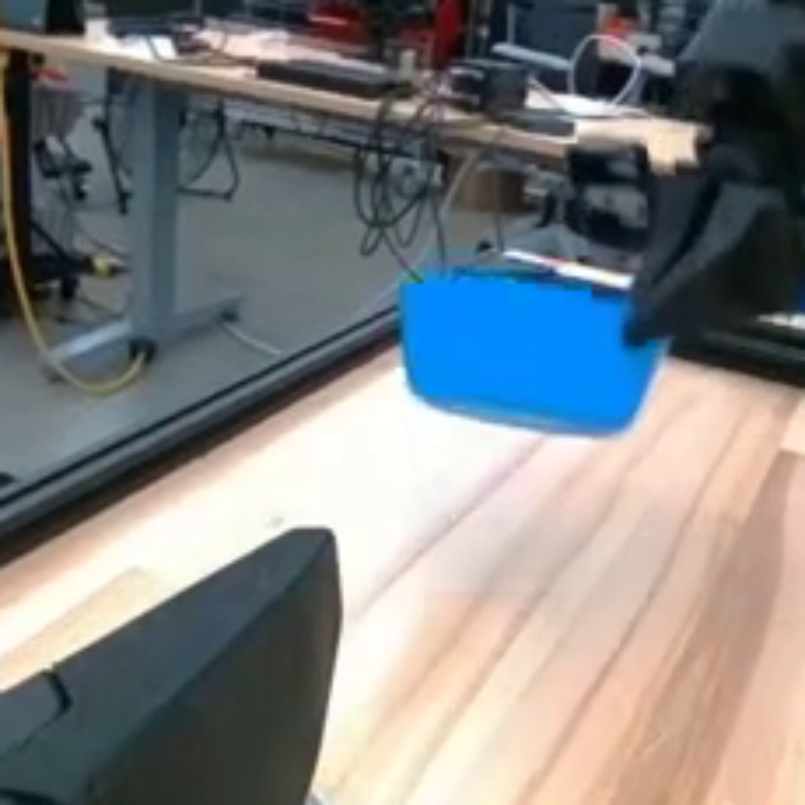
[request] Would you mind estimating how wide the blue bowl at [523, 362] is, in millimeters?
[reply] 62 millimeters.
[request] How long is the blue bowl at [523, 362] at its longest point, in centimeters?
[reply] 10.3 centimeters.
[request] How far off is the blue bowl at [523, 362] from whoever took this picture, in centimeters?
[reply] 45.8 centimeters.
